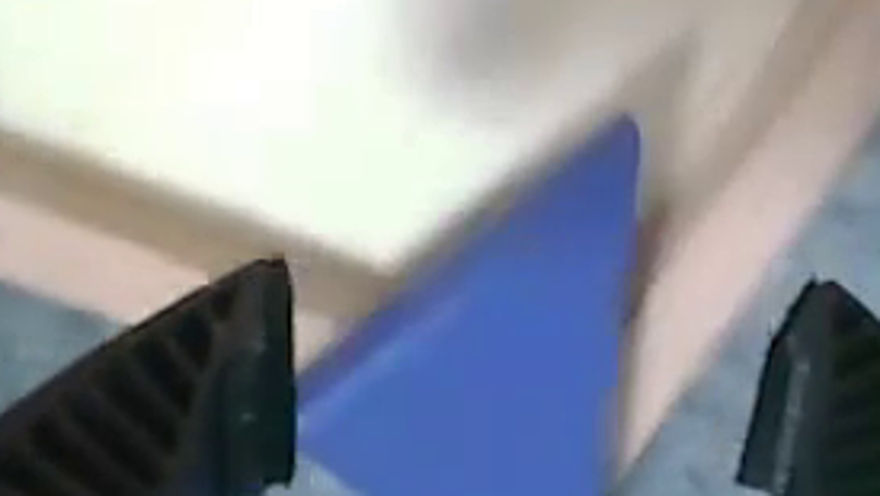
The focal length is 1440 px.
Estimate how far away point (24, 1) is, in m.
0.146
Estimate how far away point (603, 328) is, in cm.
15.0
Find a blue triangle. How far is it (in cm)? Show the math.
Pixel: (488, 382)
Edges: (334, 350), (616, 388)
Size in the image = √((616 - 334)² + (388 - 350)²) = 285 px
Physical size ≈ 3.0 cm
Depth = focal length · physical size / size in the image = 1440 · 3.0 / 285 = 15.2 cm
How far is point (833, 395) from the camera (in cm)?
10.8
